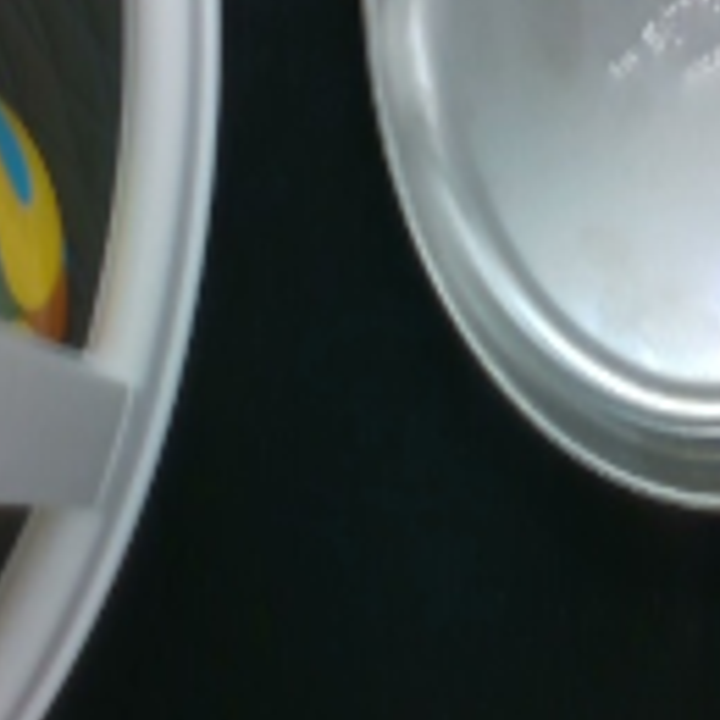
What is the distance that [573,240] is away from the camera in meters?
0.32

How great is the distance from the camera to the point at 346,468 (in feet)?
1.05

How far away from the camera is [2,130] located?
11.16 inches

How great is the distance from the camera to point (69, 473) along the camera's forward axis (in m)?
0.26

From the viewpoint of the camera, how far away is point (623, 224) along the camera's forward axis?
317 millimetres

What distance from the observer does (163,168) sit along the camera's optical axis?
0.982 feet

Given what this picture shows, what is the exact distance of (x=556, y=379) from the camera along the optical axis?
0.31 metres

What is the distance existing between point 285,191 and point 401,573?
0.217ft

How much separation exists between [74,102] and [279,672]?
3.85 inches

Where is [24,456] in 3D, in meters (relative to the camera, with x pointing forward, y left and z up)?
(0.238, 0.057, -0.011)

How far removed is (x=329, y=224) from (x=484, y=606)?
0.231 ft

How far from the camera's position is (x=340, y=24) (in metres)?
0.33

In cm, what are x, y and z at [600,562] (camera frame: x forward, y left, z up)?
(31.5, -5.6, -3.2)

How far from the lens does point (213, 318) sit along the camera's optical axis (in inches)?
12.71

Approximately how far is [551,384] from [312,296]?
2.27 inches

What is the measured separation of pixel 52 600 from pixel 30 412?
0.06 m

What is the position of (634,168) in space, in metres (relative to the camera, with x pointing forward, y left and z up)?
(0.317, -0.064, 0.030)

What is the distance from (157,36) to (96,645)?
0.312 feet
